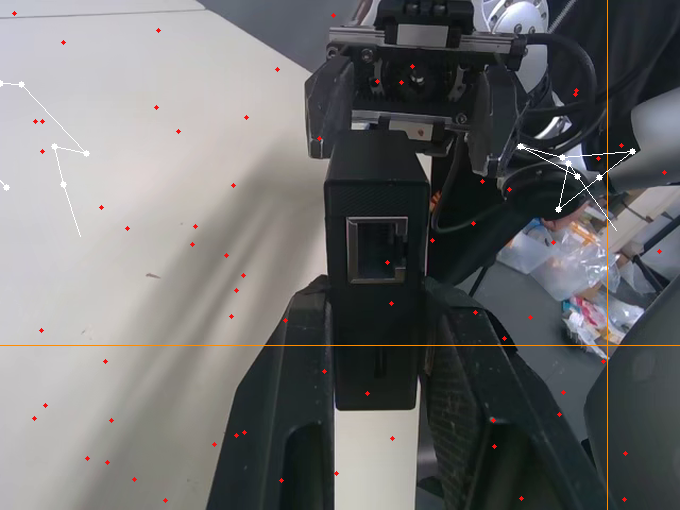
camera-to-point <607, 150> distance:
320 millimeters.
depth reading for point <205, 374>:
205 millimeters.
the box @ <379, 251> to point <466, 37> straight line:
112 millimeters.
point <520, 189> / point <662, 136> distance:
101 millimeters.
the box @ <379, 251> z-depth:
86 millimeters.
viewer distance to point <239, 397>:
65 millimeters.
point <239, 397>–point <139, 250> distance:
199 millimeters.
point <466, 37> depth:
154 millimeters.
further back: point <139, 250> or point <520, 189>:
Point <520, 189>.
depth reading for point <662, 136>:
296 millimeters.
